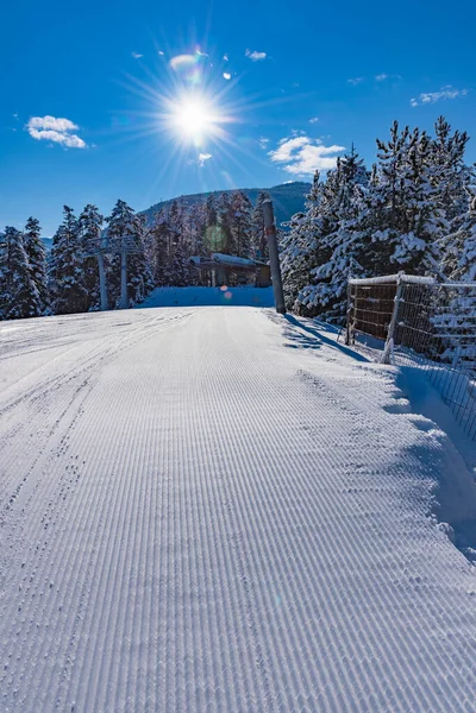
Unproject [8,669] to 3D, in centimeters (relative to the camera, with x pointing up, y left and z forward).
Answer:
(-89, 65, 107)

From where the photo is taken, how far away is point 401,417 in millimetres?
2746

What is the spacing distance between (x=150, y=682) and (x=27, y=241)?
29507 millimetres

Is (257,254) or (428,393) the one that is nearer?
(428,393)

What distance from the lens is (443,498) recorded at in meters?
1.99

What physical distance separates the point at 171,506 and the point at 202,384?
173 centimetres

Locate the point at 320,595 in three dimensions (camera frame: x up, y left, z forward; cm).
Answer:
(-84, -29, 132)

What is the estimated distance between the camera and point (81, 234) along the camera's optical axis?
29.5 metres

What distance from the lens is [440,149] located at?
78.2 ft

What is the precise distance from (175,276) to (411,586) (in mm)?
39295

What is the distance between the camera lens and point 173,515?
1.68 m

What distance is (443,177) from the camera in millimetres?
14141

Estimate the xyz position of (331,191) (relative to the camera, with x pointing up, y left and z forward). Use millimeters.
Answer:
(5929, -3360, 13578)

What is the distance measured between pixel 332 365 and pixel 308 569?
3026 mm

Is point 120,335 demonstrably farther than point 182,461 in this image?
Yes

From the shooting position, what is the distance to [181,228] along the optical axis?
161 feet

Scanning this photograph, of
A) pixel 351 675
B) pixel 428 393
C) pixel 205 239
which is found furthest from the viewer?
pixel 205 239

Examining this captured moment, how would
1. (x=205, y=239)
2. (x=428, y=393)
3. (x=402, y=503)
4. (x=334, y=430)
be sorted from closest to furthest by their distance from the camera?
(x=402, y=503) → (x=334, y=430) → (x=428, y=393) → (x=205, y=239)

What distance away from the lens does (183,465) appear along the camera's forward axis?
2049mm

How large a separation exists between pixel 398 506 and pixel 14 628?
5.22ft

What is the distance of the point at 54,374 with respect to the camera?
372cm

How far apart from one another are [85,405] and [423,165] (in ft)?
33.0

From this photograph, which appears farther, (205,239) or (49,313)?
(205,239)
